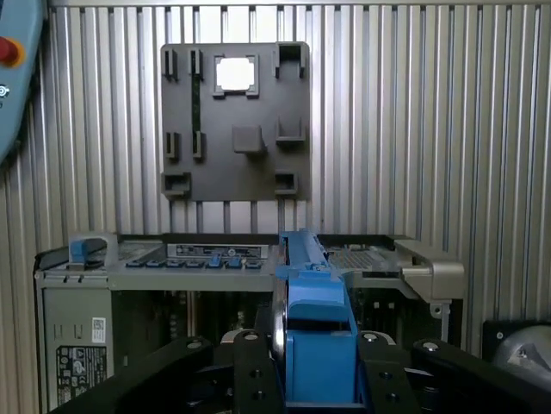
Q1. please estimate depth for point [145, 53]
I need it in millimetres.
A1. Somewhere near 473 millimetres.

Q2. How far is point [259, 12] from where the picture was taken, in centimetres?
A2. Roughly 47.2 centimetres from the viewpoint.

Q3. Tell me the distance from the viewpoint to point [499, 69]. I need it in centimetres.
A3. 47.8 centimetres or so.

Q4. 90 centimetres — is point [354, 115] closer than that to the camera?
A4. yes

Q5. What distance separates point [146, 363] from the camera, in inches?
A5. Roughly 3.8 inches from the viewpoint.

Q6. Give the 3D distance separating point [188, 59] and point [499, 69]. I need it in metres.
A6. I'd say 0.436 metres.

